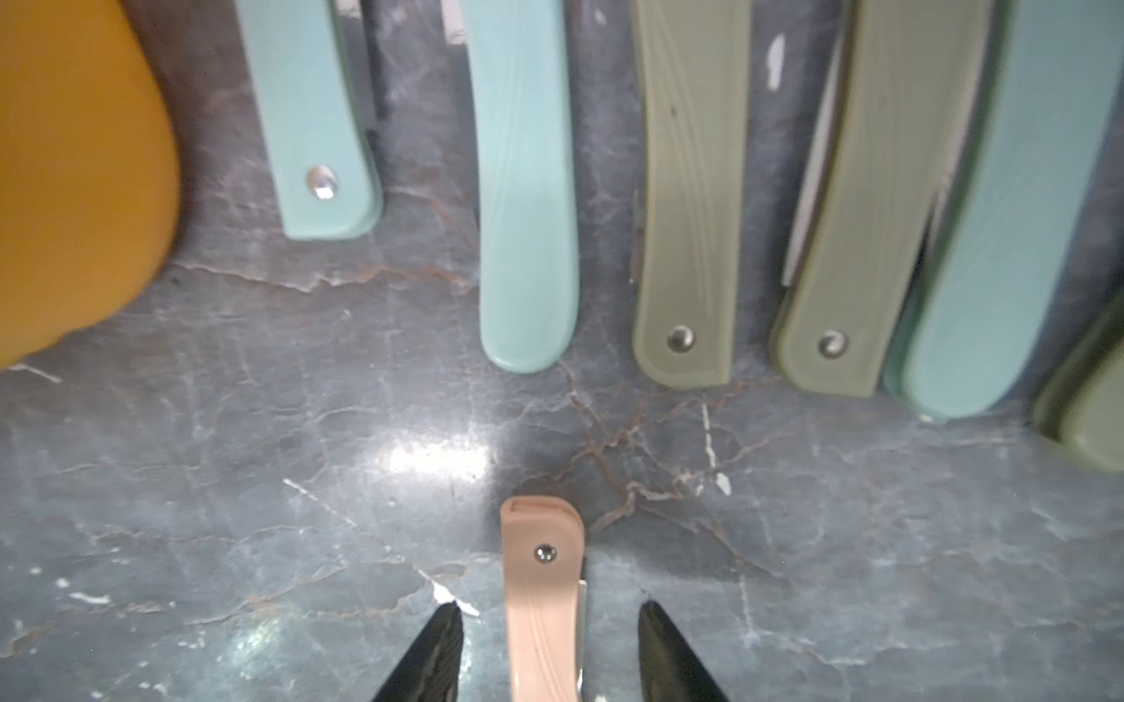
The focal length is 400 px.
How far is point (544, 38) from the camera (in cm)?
7.9
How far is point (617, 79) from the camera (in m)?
0.085
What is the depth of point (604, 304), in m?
0.098
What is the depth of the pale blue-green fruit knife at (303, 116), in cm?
8.8
